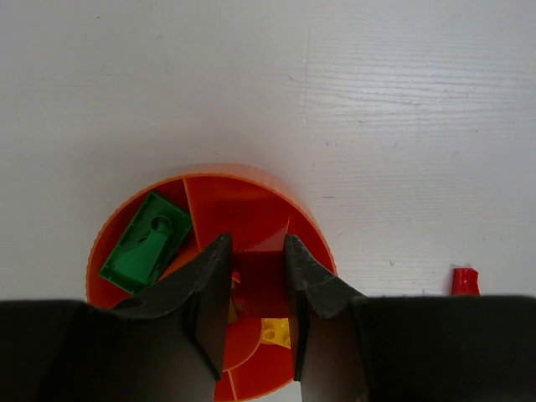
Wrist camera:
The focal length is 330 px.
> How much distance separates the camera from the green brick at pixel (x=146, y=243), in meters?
0.183 m
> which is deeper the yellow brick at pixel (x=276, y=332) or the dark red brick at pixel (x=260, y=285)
The yellow brick
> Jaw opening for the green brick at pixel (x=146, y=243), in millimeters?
33 mm
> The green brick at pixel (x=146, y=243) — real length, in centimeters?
6.0 cm
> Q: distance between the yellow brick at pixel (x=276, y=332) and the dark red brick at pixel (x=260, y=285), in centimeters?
9.4 cm
